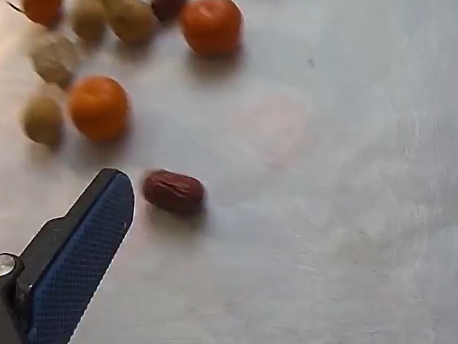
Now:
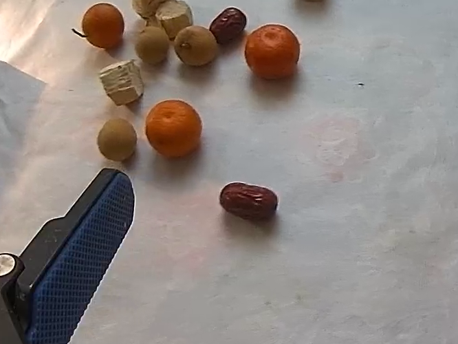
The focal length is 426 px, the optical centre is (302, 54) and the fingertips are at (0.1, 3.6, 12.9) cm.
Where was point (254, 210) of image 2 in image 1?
[177, 202]
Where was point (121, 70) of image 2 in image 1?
[52, 45]
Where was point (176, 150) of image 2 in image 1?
[101, 132]
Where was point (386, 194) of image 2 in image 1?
[335, 188]
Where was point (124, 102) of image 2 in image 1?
[55, 80]
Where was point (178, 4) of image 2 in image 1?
out of view
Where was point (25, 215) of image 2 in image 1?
out of view
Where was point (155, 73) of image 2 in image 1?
[90, 50]
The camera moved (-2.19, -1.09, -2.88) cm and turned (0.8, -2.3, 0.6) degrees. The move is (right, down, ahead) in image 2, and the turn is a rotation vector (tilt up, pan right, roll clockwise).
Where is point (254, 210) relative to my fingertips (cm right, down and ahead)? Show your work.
In image 1: (177, 202)
Lens distortion: too large to triangulate
Depth ≈ 19.6 cm
Right of the camera ≈ -2.3 cm
Down from the camera ≈ 7.6 cm
Offset = (right, down, depth) - fingertips = (-2.3, 7.6, 19.6) - (0.1, 3.6, 12.9) = (-2.4, 4.0, 6.7) cm
Between the fingers? no
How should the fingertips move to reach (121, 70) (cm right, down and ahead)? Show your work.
In image 1: (52, 45)
Lens distortion: too large to triangulate
Depth ≈ 24.3 cm
Right of the camera ≈ -11.0 cm
Down from the camera ≈ 1.0 cm
Offset = (right, down, depth) - fingertips = (-11.0, 1.0, 24.3) - (0.1, 3.6, 12.9) = (-11.1, -2.6, 11.4) cm
Between the fingers? no
